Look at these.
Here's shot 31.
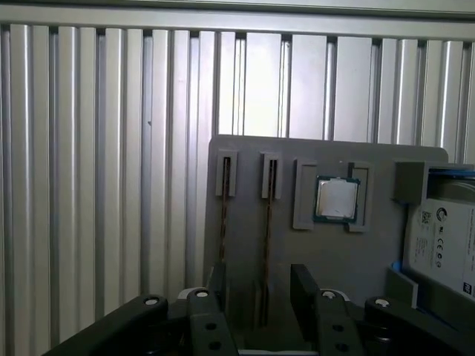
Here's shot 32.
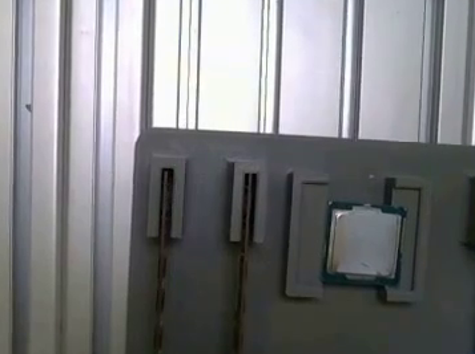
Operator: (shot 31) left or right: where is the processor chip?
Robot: right
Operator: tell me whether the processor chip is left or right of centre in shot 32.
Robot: right
